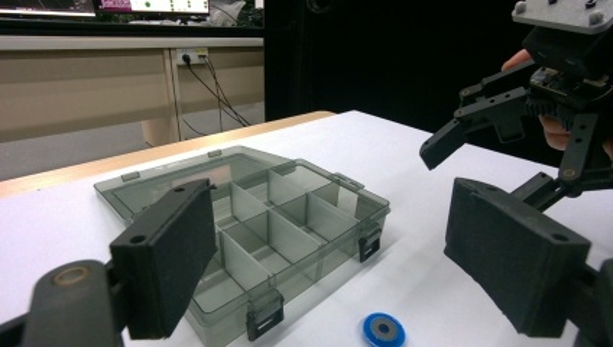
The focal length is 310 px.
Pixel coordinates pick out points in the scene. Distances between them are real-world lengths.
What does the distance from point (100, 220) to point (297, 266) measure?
22.7 cm

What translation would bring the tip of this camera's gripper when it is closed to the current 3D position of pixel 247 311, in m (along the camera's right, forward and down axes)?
(-0.047, 0.086, 0.080)

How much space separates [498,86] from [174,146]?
49.3 centimetres

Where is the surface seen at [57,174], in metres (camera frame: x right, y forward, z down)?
(-0.353, 0.441, 0.001)

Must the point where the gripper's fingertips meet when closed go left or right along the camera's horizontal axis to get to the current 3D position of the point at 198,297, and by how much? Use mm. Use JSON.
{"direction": "left", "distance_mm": 93}

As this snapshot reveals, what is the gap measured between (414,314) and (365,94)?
0.911 m

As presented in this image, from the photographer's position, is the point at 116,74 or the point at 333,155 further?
the point at 116,74

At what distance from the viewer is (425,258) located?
298 millimetres

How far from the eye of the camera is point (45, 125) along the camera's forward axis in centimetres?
101.7

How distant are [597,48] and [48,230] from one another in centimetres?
45.1

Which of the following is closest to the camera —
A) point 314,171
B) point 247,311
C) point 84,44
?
point 247,311

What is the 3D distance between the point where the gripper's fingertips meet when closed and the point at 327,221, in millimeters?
194

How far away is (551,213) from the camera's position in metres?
0.394

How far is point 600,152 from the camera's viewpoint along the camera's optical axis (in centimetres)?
18.7

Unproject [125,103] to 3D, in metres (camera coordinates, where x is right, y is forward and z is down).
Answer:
(-0.649, 1.115, -0.252)

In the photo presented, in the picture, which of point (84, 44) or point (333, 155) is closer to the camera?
point (333, 155)

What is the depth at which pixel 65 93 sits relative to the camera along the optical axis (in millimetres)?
1013

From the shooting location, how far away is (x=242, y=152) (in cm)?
47.3

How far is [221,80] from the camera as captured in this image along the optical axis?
1.286m

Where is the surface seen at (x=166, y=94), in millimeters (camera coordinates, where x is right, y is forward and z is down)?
(-529, 1183, -299)

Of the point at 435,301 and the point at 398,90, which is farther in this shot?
the point at 398,90

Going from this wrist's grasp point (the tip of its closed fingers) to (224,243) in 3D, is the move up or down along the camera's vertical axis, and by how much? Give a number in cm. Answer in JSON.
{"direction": "down", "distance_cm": 4.8}

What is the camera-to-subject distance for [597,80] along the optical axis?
193mm

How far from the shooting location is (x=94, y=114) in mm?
1078

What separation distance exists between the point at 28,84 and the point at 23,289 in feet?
3.389

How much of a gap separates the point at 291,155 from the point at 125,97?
35.38 inches

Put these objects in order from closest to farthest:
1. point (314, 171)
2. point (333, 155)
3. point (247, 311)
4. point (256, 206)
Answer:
1. point (247, 311)
2. point (256, 206)
3. point (314, 171)
4. point (333, 155)
